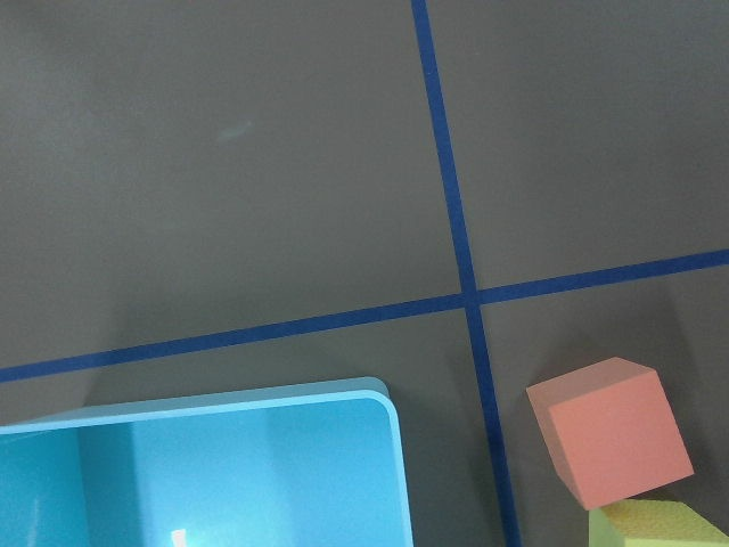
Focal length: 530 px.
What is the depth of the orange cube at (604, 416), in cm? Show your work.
Actual size: about 8.0 cm
Edges: (586, 367), (633, 495)
Size in the image = sqrt((633 - 586)^2 + (495 - 367)^2) = 136 px
Distance from the camera = focal length * actual size / size in the image = 530 * 8.0 / 136 = 31.2 cm
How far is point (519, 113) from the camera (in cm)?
35.9
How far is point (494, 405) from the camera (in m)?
0.357
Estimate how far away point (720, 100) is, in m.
0.348
